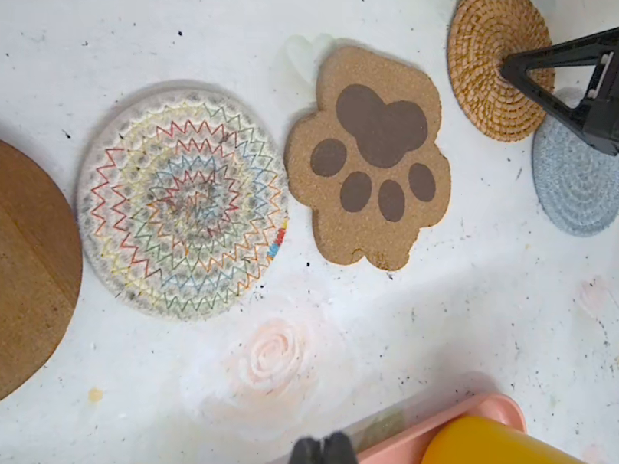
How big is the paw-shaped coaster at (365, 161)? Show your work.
Real size: about 12.4 cm
Opposite edges: (334, 262), (408, 66)
Apparent size = sqrt((408 - 334)^2 + (262 - 66)^2) = 210 px
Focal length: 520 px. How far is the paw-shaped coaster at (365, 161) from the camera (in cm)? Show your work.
Depth = focal length * real size / apparent size = 520 * 12.4 / 210 = 30.7 cm
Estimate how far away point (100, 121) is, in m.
0.24
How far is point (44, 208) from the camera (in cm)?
21.9
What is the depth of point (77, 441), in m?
0.23
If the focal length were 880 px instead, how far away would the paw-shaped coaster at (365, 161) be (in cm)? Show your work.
Depth = focal length * real size / apparent size = 880 * 12.4 / 210 = 52.0 cm
